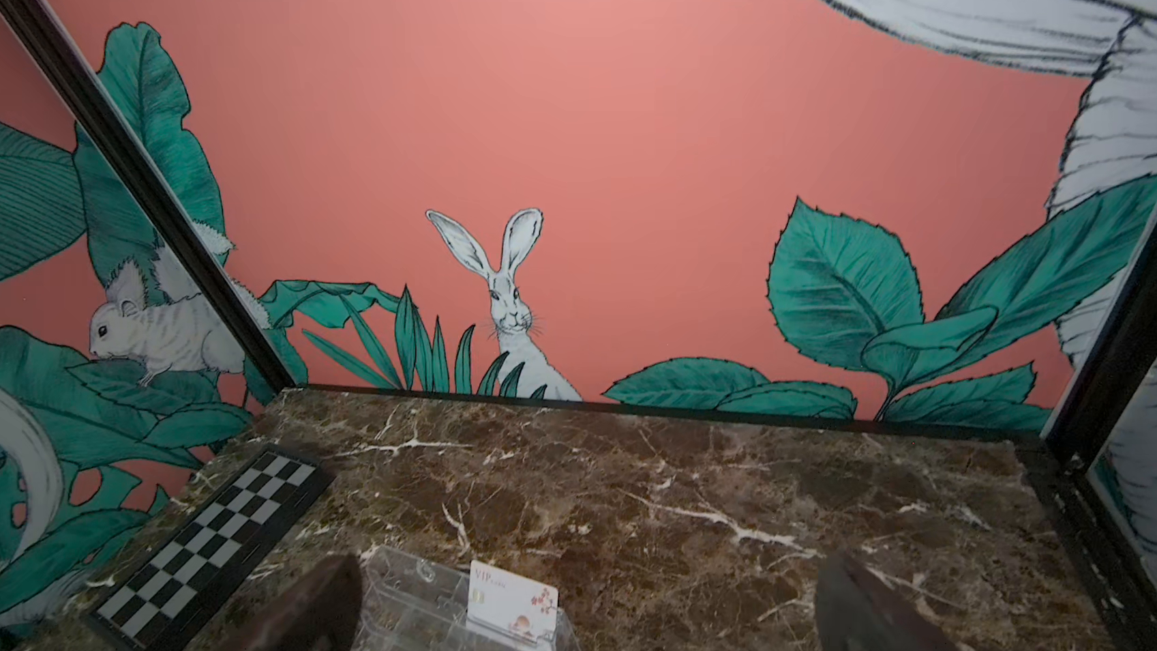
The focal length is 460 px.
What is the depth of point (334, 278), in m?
0.727
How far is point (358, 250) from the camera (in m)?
0.685
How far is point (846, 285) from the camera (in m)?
0.508
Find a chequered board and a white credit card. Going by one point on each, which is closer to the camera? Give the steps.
Chequered board: at (155, 611), depth ≈ 50.9 cm
White credit card: at (509, 602), depth ≈ 38.6 cm
Depths: 38.6 < 50.9
Answer: white credit card
